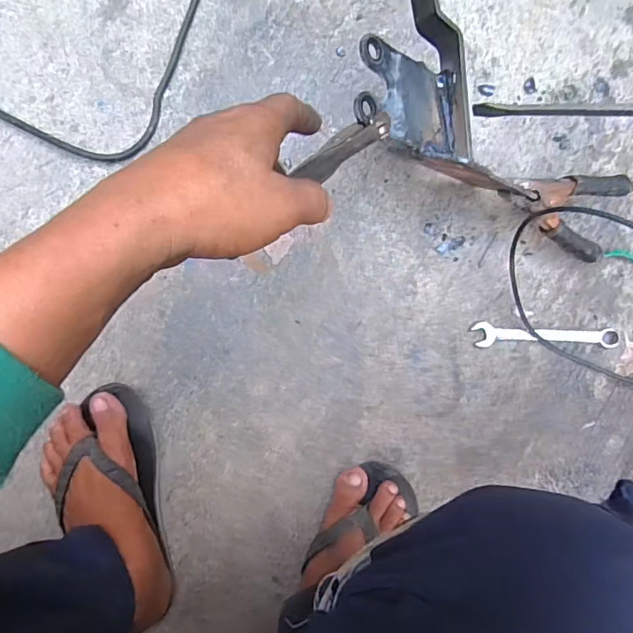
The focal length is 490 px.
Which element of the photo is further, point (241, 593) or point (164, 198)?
point (241, 593)

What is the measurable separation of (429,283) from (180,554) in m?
0.40

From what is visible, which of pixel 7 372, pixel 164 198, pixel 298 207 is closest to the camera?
pixel 7 372

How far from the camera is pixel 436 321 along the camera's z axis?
1.812 ft

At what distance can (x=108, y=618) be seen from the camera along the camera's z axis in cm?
42.1

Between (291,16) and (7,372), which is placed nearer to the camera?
(7,372)

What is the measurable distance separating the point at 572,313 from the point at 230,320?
38.5 cm

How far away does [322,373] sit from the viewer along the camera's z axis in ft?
1.80

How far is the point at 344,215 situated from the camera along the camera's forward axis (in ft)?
1.81

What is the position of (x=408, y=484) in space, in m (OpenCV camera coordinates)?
(0.100, 0.181, 0.546)

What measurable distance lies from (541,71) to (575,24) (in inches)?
2.82

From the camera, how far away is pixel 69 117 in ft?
1.78

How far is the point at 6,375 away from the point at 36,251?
47 millimetres

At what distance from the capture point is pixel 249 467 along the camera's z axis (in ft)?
1.79

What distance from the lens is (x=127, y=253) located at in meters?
0.20

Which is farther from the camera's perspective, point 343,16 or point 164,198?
point 343,16

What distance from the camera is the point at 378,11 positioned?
55.8 centimetres

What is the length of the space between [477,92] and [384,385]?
352 millimetres

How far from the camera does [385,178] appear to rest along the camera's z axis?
1.813ft

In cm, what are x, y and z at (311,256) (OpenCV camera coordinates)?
(-0.6, -6.7, 54.9)

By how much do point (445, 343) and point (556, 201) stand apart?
0.607 feet

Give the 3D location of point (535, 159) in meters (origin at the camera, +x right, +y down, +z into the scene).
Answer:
(0.252, -0.182, 0.566)

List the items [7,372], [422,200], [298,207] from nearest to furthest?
[7,372] → [298,207] → [422,200]
